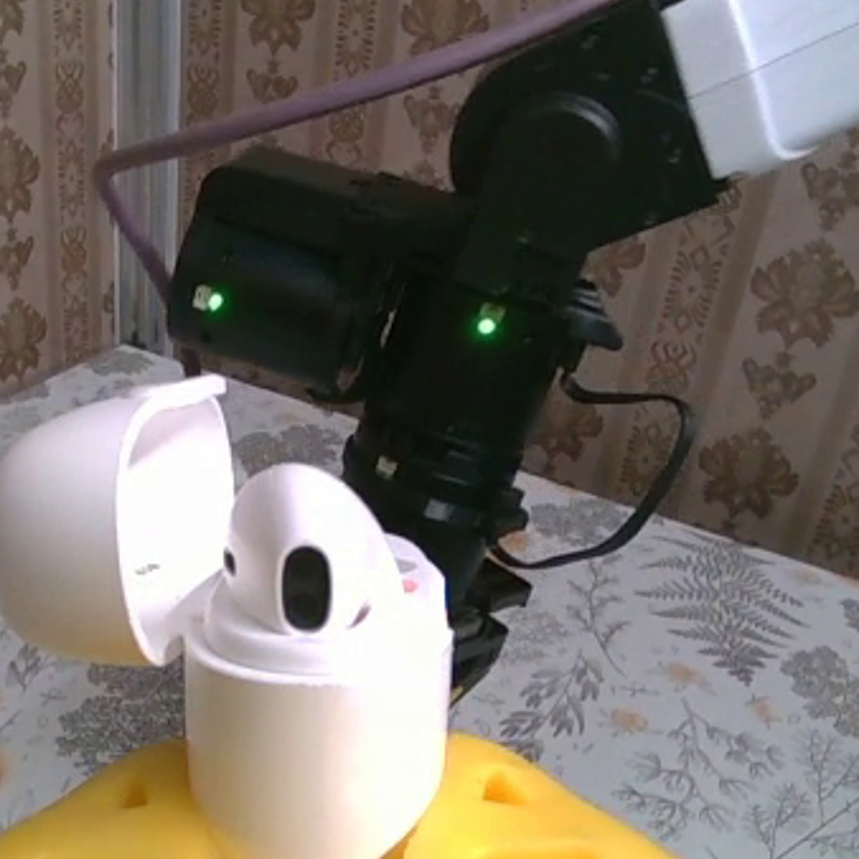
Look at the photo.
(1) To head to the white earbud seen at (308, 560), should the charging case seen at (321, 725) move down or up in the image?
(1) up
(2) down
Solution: (1) up
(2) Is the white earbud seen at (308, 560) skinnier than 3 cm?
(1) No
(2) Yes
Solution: (2) Yes
